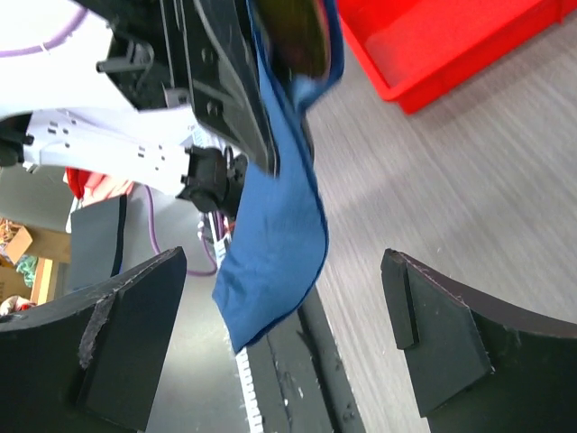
At what distance from the camera does the surface at (118, 213) appear? Tell me briefly.
I'd say 81.5 cm.
the depth at the surface at (135, 125)? Tell me briefly.
About 78.1 cm from the camera.
farther from camera: the surface at (453, 370) or the surface at (207, 193)? Tell me briefly.
The surface at (207, 193), by depth.
Farther one, the surface at (453, 83) or the surface at (77, 388)? Tell me briefly.
The more distant is the surface at (453, 83).
Would you say the surface at (101, 314) lies more than 4 cm from where the camera is? Return a boolean.
true
Work out how far the surface at (207, 193) is from the surface at (135, 125). Tell me briefly.
Just about 37.7 cm.
